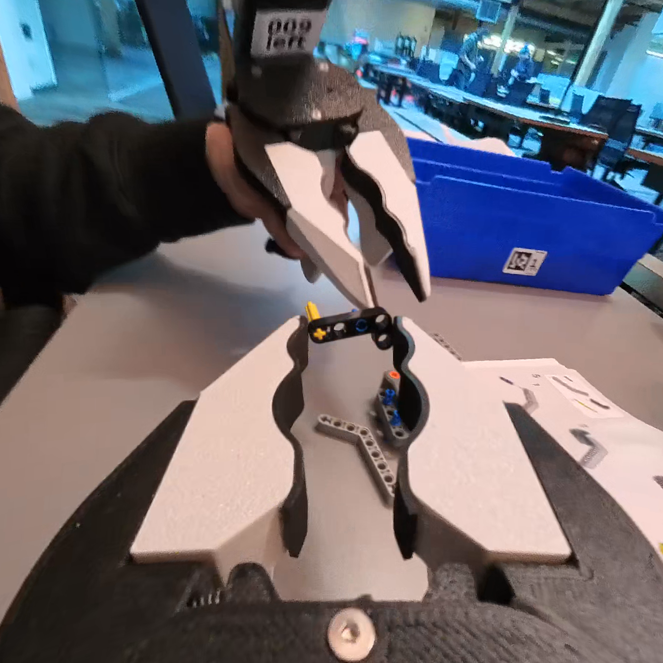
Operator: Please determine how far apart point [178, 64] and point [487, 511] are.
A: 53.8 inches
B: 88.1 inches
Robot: A
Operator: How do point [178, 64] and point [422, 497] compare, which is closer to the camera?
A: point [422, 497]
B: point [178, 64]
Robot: A
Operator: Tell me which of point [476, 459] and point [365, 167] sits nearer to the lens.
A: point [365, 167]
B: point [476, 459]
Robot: B
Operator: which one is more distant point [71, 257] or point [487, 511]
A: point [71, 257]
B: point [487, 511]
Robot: A
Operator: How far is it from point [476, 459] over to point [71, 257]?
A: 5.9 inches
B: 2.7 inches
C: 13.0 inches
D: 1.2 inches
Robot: C
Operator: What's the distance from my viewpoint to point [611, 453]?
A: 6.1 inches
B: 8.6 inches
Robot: B
